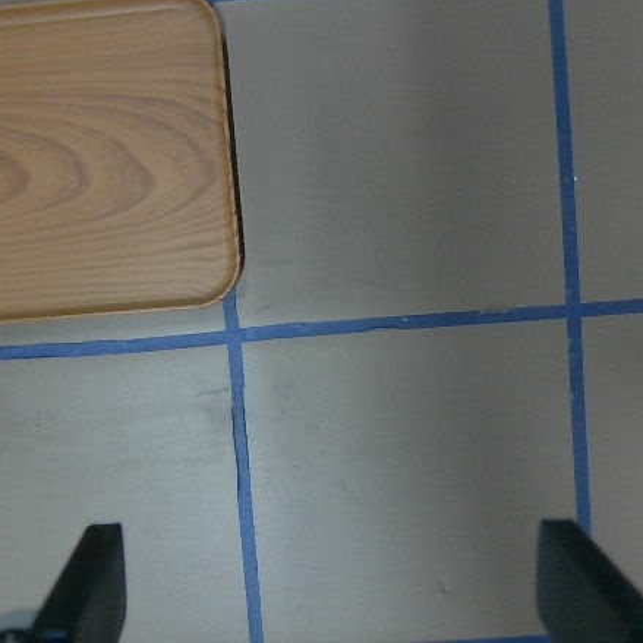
Counting only the direction the gripper points, the tray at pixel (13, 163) is ahead of the jaw tips by thirty-four centimetres.
Taken left-right from the claw, the tray is located twenty centimetres left.
To point straight at the tray, the robot's hand shifts in its camera picture up.
